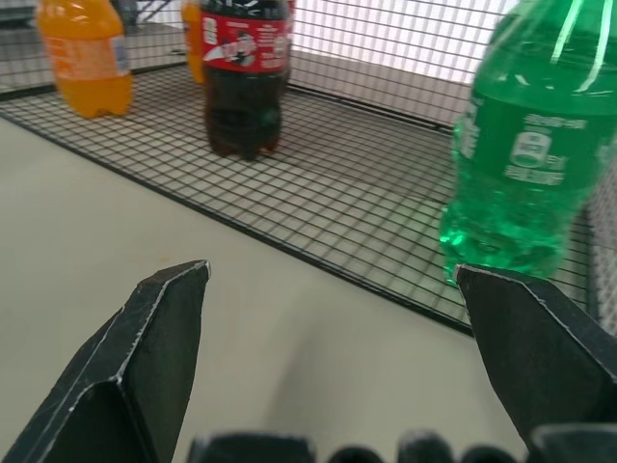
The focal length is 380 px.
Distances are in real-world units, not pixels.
how far pixel (102, 370) from pixel (435, 282)
Round it. Straight line: 19 cm.
How far back from the lens is pixel (274, 262)? Round it. About 21 cm from the camera.
From where this photo was taken, how far away is pixel (102, 370)? Round it. 6 cm or so.
Find the real distance, not the image one, between pixel (308, 376) and pixel (592, 281). Round it. approx 17 cm
